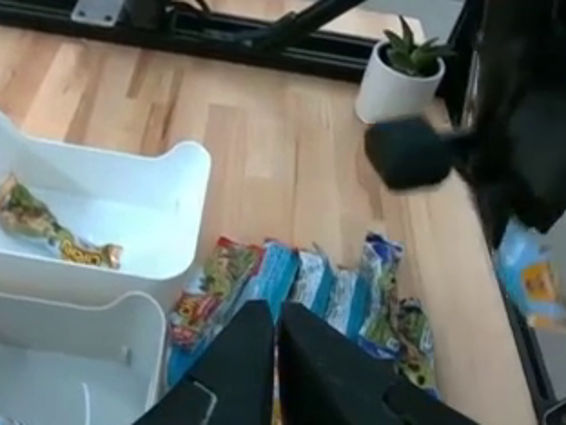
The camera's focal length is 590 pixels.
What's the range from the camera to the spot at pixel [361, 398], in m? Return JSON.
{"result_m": 0.069}
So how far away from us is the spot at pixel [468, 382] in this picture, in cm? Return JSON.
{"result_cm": 45.6}
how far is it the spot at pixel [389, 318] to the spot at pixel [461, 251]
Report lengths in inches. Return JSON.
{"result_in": 5.6}
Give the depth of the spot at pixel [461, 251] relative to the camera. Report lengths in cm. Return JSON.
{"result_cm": 54.8}
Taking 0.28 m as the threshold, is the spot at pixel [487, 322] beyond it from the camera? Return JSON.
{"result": true}
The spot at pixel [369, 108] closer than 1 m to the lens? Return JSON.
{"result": true}
